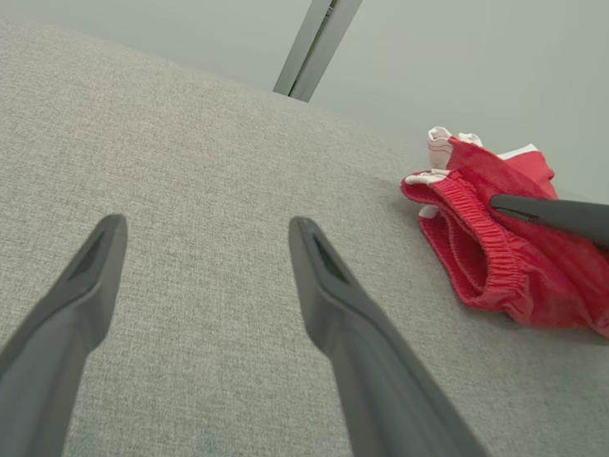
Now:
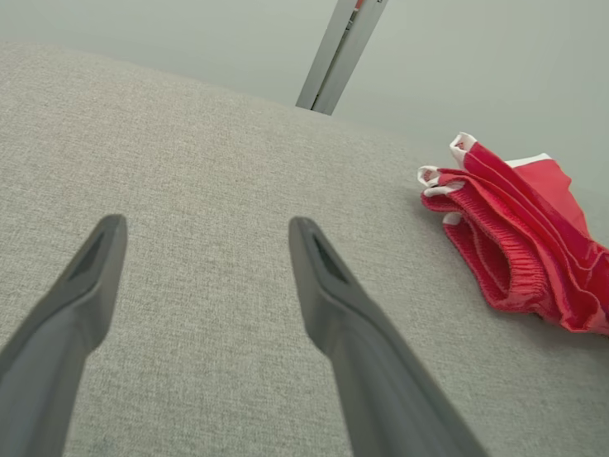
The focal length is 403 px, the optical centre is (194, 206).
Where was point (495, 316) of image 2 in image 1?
[465, 314]
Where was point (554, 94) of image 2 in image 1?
[527, 90]
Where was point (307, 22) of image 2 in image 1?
[287, 5]
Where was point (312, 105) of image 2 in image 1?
[289, 91]
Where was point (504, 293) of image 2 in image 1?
[478, 291]
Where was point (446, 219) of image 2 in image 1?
[422, 212]
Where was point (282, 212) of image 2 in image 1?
[251, 202]
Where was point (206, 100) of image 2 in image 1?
[178, 80]
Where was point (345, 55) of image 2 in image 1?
[324, 42]
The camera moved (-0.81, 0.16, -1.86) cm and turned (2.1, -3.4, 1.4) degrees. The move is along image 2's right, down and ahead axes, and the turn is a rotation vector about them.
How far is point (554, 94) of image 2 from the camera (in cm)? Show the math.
Same point in image 1: (527, 90)
Lens distortion: too large to triangulate
Estimated depth ≈ 73.5 cm
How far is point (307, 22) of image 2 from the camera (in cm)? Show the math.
Same point in image 1: (287, 5)
Lens distortion: small
With the camera's turn undone = (287, 5) rotated by (-2.1, 3.4, -1.4) degrees = (306, 18)
Disparity in y = 18 - 22 = -4 px, too small to triangulate
Estimated depth ≈ 69.9 cm
